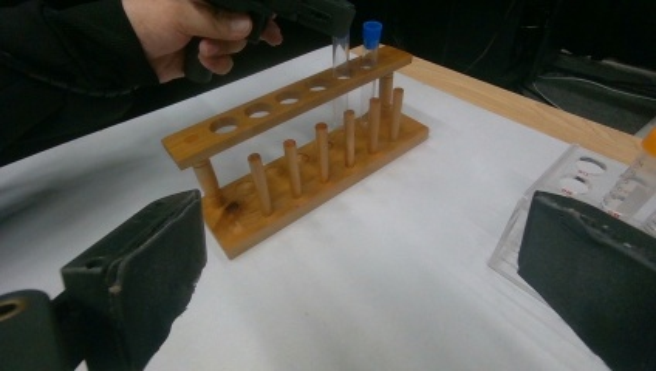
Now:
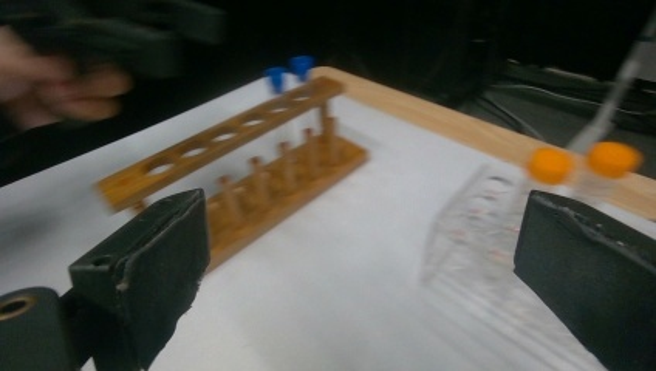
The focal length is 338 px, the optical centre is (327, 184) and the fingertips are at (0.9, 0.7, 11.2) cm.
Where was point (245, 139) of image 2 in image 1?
[311, 105]
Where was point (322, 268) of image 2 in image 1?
[381, 243]
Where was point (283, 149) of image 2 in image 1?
[349, 117]
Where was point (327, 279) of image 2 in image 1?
[387, 255]
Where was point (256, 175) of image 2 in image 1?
[317, 143]
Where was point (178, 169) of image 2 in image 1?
[245, 130]
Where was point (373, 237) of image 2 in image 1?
[436, 216]
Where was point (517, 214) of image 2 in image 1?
[615, 197]
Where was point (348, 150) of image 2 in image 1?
[409, 126]
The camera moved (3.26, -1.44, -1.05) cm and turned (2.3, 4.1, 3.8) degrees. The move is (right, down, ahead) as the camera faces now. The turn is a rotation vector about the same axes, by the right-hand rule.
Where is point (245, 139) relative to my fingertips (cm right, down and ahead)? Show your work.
Match in image 1: (311, 105)
Lens distortion: small
With the camera's turn undone = (311, 105) rotated by (-2.3, -4.1, -3.8) degrees = (282, 121)
Disparity in x = 282 - 245 = 37 px
Pixels from centre = 282 - 327 = -45 px
Depth = (focal length * move right - pixels from centre * move ahead) / disparity = (338 * 3.26 - (-45) * (-1.05)) / 37 = (1101.88 - 47.25) / 37 = 1054.63 / 37 = 28.5 cm
Right of the camera = (x - centre x) * depth / focal length = (245 - 327) * 28.5 / 338 = -6.9 cm
Down from the camera = (y - centre y) * depth / focal length = (139 - 184) * 28.5 / 338 = -3.8 cm
From the fingertips = (right, down, depth) - fingertips = (-6.9, -3.8, 28.5) - (0.9, 0.7, 11.2) = (-7.8, -4.5, 17.3) cm
Between the fingers? no
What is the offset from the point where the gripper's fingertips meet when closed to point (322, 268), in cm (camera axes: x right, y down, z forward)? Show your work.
Match in image 1: (381, 243)
Lens distortion: small
With the camera's turn undone = (381, 243) rotated by (-2.3, -4.1, -3.8) degrees = (361, 254)
Disparity in x = 361 - 322 = 39 px
Pixels from centre = 361 - 327 = 34 px
Depth = (focal length * move right - pixels from centre * move ahead) / disparity = (338 * 3.26 - 34 * (-1.05)) / 39 = (1101.88 - (-35.7)) / 39 = 1137.58 / 39 = 29.2 cm
Right of the camera = (x - centre x) * depth / focal length = (322 - 327) * 29.2 / 338 = -0.4 cm
Down from the camera = (y - centre y) * depth / focal length = (268 - 184) * 29.2 / 338 = 7.3 cm
From the fingertips = (right, down, depth) - fingertips = (-0.4, 7.3, 29.2) - (0.9, 0.7, 11.2) = (-1.3, 6.6, 18.0) cm
Between the fingers? no
